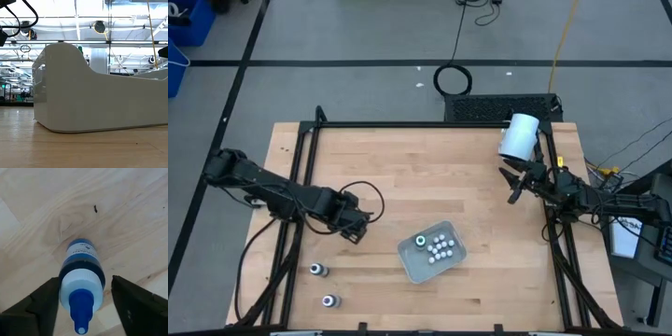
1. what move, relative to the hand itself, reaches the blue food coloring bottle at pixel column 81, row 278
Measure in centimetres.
The three-part move needed to put the fingertips on the blue food coloring bottle at pixel column 81, row 278 is 0.3cm to the left, 0.9cm up and 1.2cm back.
